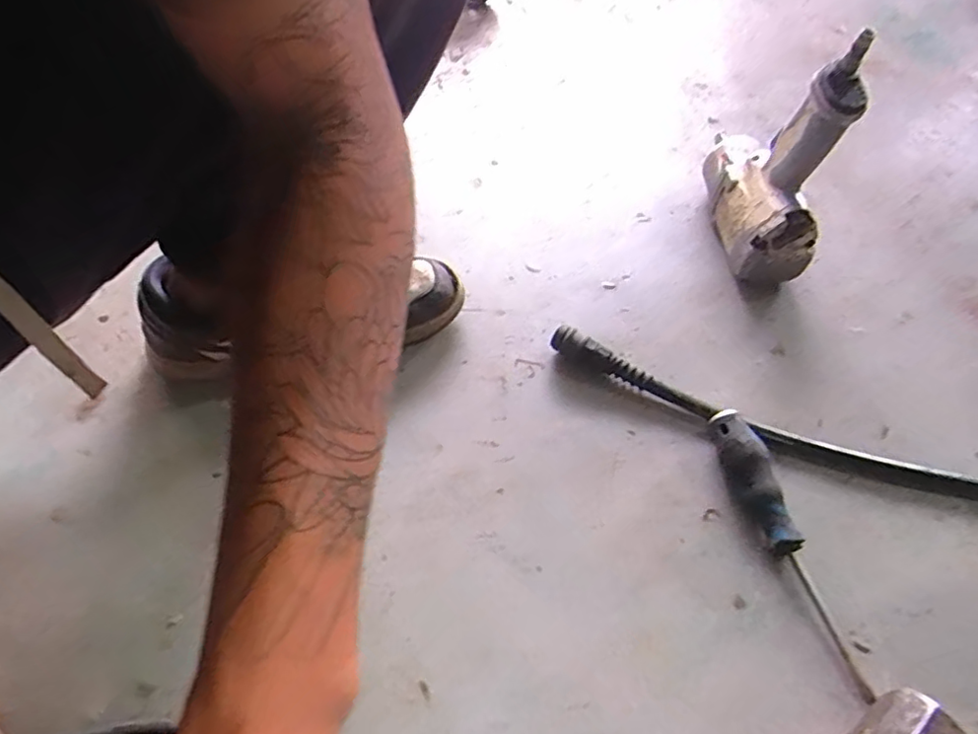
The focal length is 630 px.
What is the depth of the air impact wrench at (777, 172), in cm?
58.7
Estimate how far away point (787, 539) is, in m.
0.435
